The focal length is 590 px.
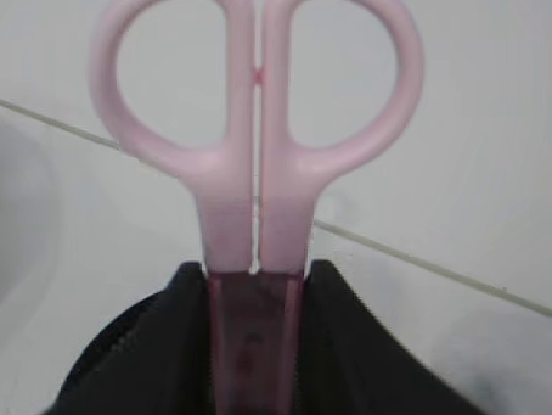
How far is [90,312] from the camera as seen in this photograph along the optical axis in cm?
27.5

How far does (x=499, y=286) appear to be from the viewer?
293mm

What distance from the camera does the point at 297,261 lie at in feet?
0.353

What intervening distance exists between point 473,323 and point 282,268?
0.651ft

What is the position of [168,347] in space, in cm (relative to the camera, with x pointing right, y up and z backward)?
(-1.5, -2.0, -8.7)

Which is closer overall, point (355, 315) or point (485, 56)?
point (355, 315)

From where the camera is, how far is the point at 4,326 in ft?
0.886

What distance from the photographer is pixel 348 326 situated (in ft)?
0.305

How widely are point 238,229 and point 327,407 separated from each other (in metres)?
0.032

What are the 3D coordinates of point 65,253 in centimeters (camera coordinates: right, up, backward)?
(-10.4, -2.3, -29.4)

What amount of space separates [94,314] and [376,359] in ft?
0.707

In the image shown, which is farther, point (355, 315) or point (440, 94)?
point (440, 94)

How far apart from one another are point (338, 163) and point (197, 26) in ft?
1.109

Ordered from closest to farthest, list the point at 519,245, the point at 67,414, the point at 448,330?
the point at 67,414, the point at 448,330, the point at 519,245

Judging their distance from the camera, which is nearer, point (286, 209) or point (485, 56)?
point (286, 209)

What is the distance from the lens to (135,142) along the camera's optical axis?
0.099 m

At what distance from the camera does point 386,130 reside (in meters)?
0.103

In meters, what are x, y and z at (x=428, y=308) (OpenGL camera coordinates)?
(0.070, -0.046, -0.284)

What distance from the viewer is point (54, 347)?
265 mm

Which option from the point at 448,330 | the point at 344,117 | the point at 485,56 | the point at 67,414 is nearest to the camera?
the point at 67,414

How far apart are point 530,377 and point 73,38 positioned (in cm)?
33.6

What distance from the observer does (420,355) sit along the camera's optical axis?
270 millimetres
